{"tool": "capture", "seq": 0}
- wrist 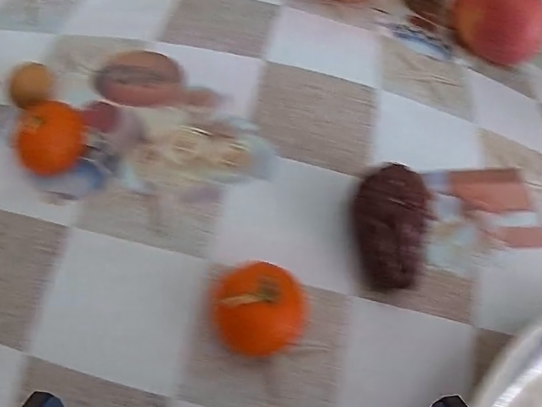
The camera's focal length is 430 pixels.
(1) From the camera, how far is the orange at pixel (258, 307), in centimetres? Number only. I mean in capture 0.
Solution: 15.8
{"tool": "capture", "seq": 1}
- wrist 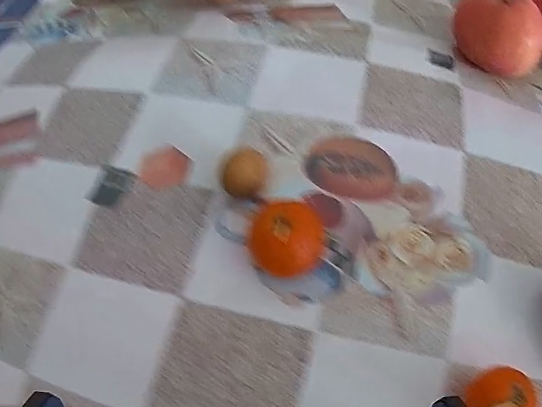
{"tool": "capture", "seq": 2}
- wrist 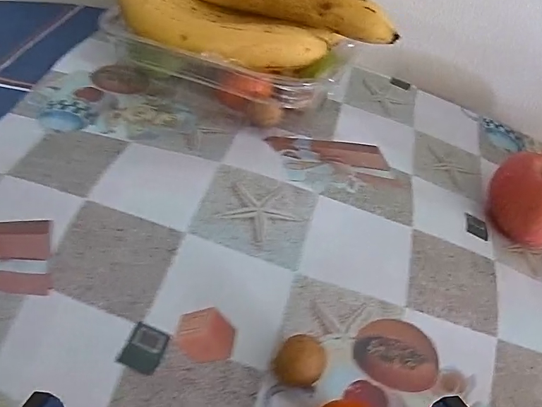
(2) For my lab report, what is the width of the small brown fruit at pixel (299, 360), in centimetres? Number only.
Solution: 2.4
